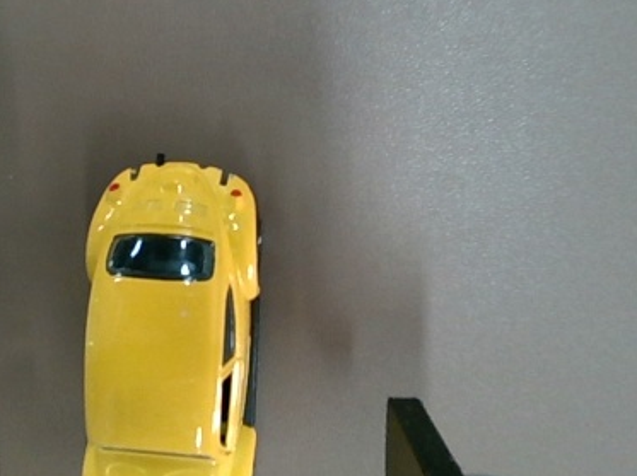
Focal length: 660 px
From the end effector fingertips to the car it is 4.3 cm.
